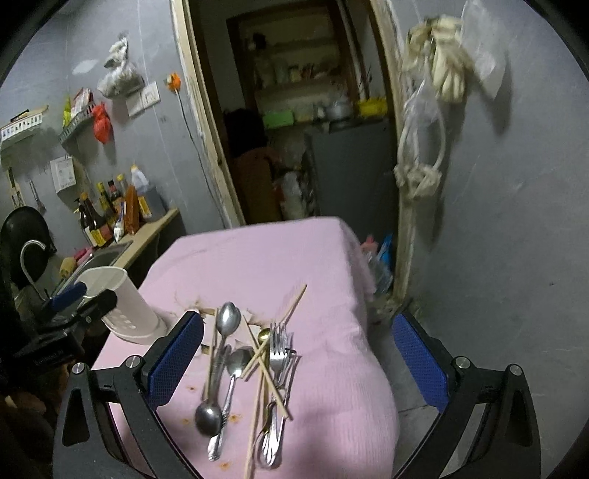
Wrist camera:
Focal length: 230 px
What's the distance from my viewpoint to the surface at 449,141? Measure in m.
Roughly 0.552 meters from the viewpoint.
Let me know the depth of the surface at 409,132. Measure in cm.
Somewhere near 54.3 centimeters.
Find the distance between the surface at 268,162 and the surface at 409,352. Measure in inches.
Just about 70.0 inches.
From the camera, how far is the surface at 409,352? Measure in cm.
Its depth is about 8.5 centimeters.
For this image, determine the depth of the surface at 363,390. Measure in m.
The depth is 0.214 meters.
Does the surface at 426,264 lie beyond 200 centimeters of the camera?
no
